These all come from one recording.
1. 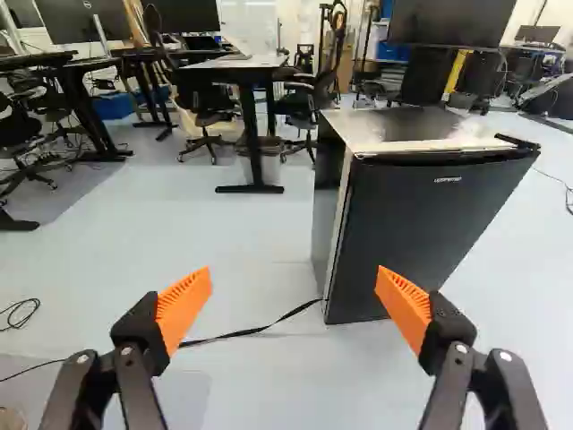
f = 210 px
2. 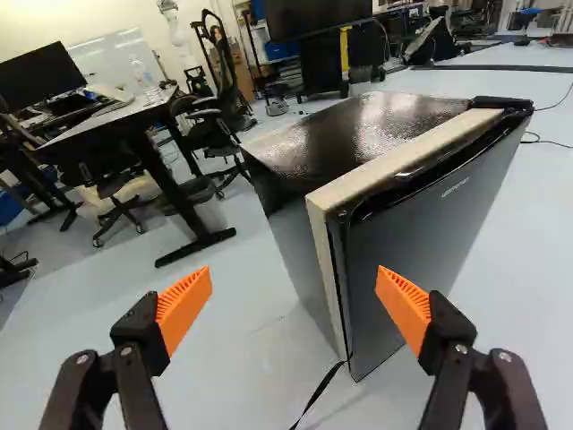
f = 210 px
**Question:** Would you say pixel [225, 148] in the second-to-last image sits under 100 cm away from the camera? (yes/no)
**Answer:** no

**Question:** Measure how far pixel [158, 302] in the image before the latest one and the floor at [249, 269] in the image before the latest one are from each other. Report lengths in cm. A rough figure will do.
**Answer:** 108 cm

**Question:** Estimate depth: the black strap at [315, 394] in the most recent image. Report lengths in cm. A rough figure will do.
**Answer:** 73 cm

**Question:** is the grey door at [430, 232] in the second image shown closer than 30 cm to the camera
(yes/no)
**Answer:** no

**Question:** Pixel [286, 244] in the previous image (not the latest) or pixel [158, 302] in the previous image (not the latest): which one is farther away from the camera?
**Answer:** pixel [286, 244] in the previous image (not the latest)

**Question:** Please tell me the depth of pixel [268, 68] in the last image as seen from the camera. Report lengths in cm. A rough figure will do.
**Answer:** 449 cm

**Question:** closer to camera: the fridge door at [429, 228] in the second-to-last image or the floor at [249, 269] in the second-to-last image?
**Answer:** the fridge door

